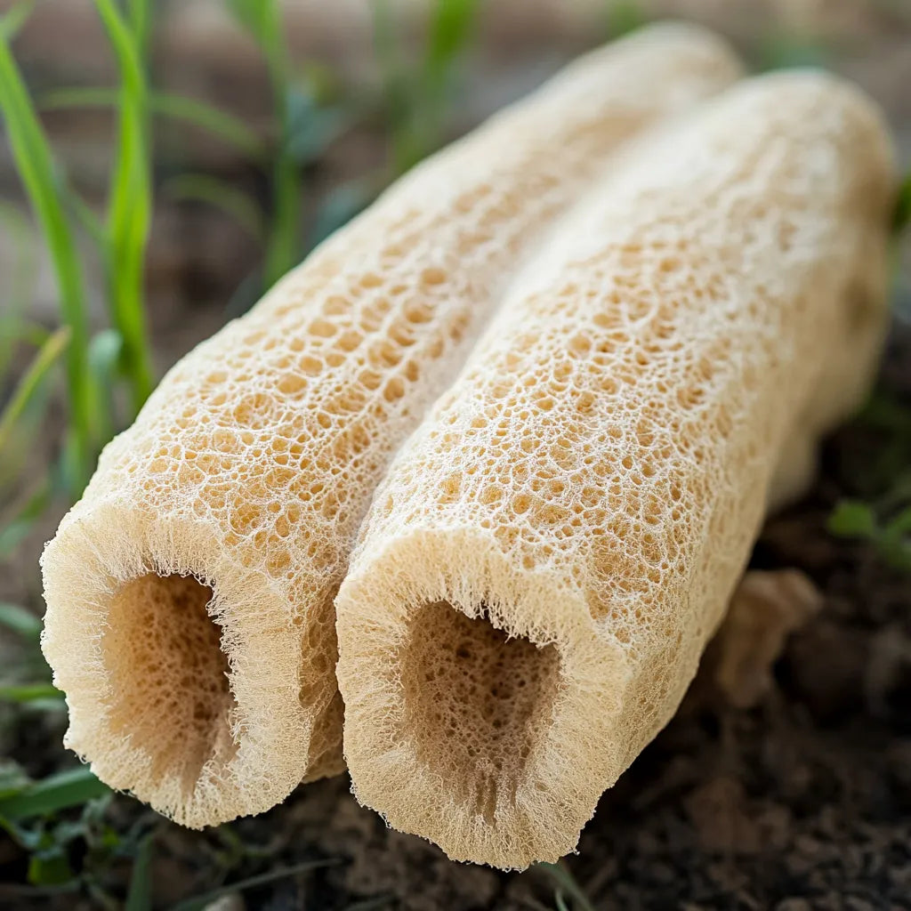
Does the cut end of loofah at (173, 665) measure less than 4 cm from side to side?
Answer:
No
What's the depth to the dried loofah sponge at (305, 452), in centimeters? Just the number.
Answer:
32.1
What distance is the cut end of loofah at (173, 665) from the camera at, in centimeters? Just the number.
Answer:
32.9
